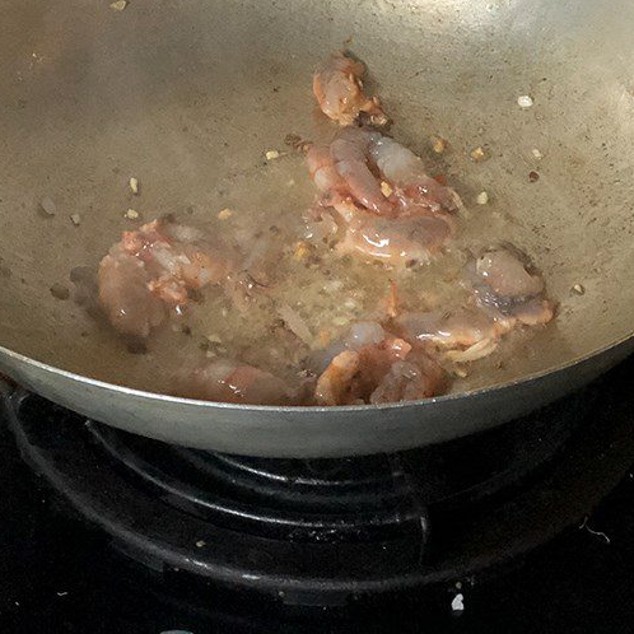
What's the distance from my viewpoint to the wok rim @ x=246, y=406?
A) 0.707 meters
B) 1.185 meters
A
